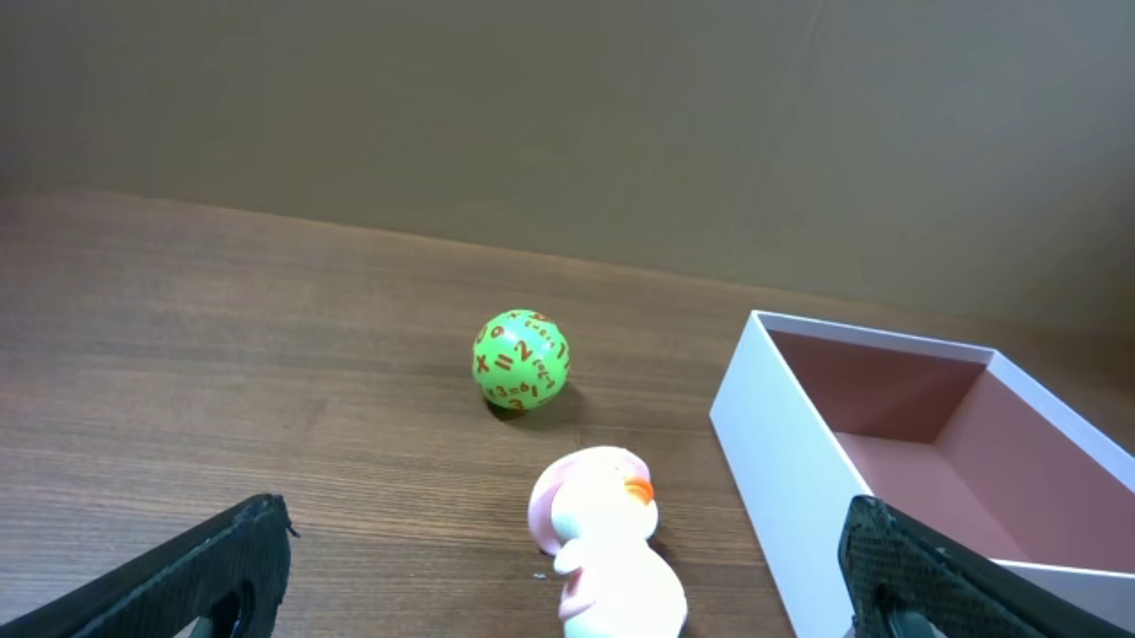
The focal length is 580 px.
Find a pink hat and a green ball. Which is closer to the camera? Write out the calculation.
Pink hat: pixel (596, 458), depth ≈ 29.3 cm
Green ball: pixel (522, 353), depth ≈ 35.2 cm
Depths: 29.3 < 35.2
Closer to the camera: pink hat
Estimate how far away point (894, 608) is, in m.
0.08
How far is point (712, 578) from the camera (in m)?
0.30
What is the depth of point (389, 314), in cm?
45.4
